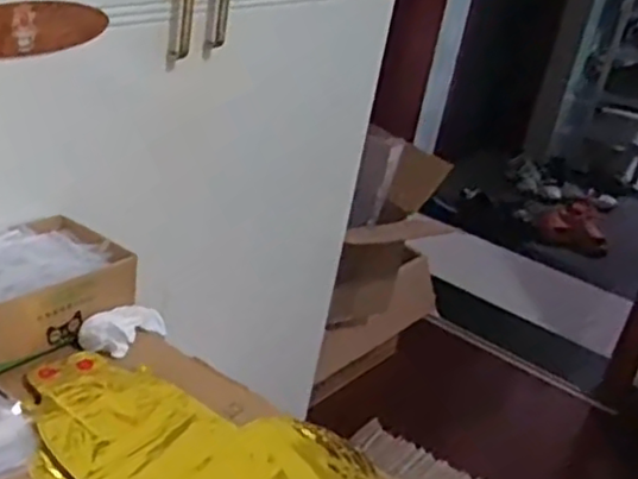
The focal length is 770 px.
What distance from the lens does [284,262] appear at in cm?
162.6

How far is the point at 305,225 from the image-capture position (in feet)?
5.089

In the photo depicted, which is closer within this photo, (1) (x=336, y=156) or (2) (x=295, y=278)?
(1) (x=336, y=156)

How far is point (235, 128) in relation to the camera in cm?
150.9

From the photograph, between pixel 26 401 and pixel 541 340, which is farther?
pixel 541 340

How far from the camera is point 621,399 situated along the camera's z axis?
2371mm

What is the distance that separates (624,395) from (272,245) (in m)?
1.265

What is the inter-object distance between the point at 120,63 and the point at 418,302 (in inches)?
44.65

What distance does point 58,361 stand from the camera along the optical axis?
0.674 metres

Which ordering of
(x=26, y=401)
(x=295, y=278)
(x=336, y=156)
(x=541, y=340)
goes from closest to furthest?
(x=26, y=401) → (x=336, y=156) → (x=295, y=278) → (x=541, y=340)

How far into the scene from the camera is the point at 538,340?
263.1cm

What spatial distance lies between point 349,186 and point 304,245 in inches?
6.77

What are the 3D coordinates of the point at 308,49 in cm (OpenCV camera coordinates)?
(-2.5, -33.0, 134.2)

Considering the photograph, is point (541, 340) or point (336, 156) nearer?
point (336, 156)

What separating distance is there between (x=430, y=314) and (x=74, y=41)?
1689 millimetres

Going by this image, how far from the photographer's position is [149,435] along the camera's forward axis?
62.2cm

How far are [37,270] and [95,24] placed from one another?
0.839 feet

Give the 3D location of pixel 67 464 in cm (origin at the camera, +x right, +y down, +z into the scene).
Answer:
(-19.7, 17.5, 57.6)

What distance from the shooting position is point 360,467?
2.142 feet

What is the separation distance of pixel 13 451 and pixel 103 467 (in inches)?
2.90

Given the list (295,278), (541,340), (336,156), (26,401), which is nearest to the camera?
(26,401)

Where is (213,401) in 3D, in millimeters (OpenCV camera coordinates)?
(-97, 144, 680)

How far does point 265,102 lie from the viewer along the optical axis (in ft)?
4.752
